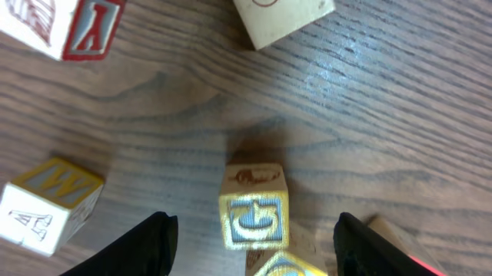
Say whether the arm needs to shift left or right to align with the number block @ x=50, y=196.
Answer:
left
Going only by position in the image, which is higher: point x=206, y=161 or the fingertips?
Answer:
point x=206, y=161
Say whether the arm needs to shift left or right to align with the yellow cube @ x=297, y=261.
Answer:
right
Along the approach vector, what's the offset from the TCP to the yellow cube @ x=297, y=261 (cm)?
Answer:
1.0
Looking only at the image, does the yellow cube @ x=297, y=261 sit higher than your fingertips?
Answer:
no
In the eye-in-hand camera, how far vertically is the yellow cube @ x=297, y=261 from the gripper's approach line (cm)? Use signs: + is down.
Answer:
+3.2
